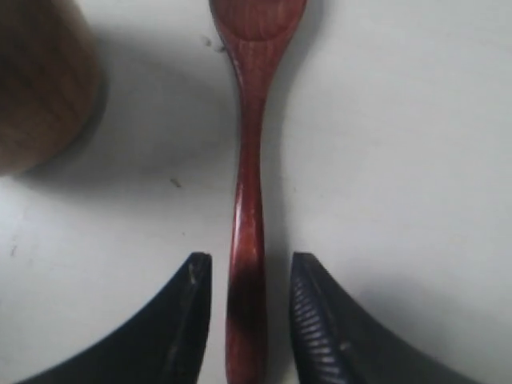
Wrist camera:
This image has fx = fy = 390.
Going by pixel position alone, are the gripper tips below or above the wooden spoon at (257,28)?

below

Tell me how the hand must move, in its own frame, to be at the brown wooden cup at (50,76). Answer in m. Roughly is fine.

0.06 m left / 0.06 m up / 0.01 m forward

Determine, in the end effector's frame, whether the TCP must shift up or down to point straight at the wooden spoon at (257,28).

up

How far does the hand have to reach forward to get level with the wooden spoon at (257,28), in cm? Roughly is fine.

around 6 cm

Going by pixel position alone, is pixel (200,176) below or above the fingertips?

above

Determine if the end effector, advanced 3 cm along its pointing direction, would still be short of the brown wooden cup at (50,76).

nope

